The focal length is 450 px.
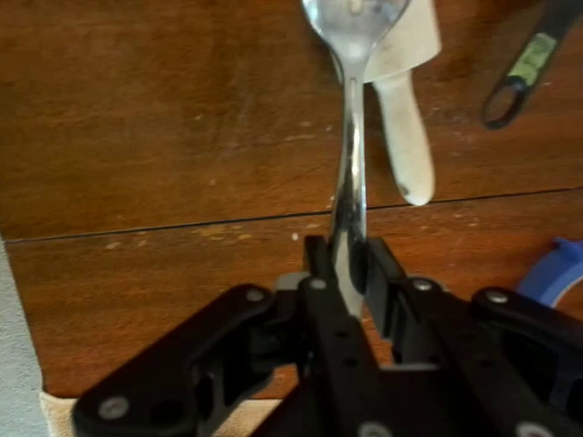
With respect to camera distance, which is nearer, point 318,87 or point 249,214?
point 318,87

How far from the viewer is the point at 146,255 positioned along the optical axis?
319 mm

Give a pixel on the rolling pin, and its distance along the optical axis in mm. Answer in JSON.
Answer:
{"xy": [405, 130], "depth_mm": 278}

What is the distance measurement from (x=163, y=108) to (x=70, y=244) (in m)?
0.119

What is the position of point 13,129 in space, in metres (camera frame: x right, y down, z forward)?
(-0.177, -0.057, 0.273)

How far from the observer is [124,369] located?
0.090 meters

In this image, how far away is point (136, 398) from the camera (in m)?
0.083

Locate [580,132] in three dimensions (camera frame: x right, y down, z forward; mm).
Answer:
(211, -63, 342)

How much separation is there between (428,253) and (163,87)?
0.233 meters

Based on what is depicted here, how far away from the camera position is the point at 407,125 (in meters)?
0.277

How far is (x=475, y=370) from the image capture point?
8.9 cm

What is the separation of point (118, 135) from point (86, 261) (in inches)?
3.82

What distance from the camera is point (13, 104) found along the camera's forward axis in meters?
0.267

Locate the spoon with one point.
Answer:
(353,122)

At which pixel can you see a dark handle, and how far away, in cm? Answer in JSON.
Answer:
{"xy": [534, 58], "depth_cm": 27.6}

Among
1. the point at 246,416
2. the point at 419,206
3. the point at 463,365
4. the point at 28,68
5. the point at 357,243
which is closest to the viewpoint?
the point at 463,365

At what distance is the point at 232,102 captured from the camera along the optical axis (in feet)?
0.952

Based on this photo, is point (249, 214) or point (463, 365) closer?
point (463, 365)

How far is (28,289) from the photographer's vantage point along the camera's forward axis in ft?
1.026

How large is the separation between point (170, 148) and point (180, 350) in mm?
220
